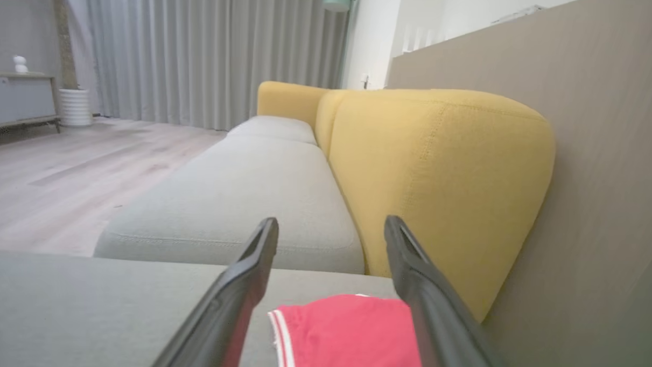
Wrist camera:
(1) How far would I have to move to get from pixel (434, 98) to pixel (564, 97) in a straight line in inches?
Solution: 10.4
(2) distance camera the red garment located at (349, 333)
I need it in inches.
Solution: 10.0
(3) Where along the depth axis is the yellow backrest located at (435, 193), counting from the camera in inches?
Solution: 19.3
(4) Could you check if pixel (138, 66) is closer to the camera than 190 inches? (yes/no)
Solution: yes
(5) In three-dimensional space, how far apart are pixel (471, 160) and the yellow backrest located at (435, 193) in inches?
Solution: 3.3
